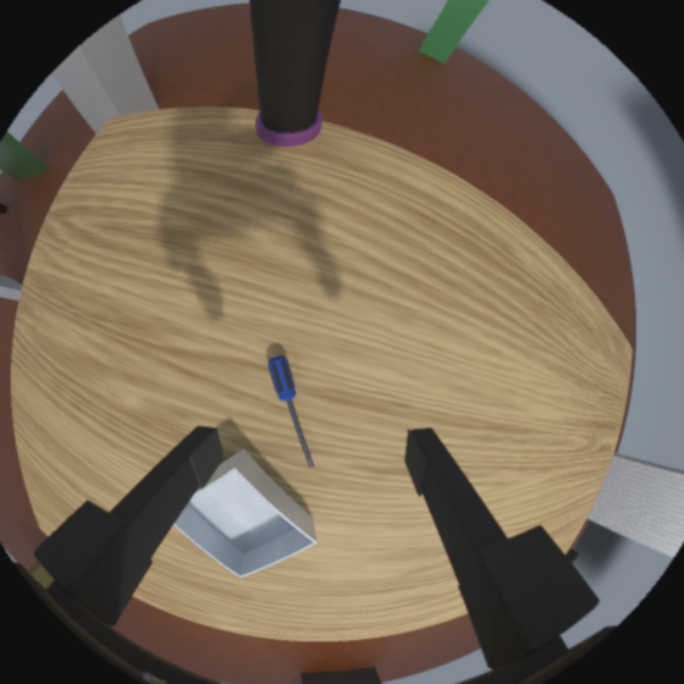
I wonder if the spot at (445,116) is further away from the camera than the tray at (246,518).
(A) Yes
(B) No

(A)

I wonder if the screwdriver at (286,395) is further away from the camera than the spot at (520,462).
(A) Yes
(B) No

(B)

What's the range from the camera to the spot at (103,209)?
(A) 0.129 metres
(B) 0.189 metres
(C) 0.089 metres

(B)

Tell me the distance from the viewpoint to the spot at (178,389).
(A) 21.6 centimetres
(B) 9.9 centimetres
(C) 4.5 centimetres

(A)

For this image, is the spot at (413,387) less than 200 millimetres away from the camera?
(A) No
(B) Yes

(A)

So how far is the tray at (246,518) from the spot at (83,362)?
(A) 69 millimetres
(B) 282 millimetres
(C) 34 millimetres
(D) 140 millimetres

(B)

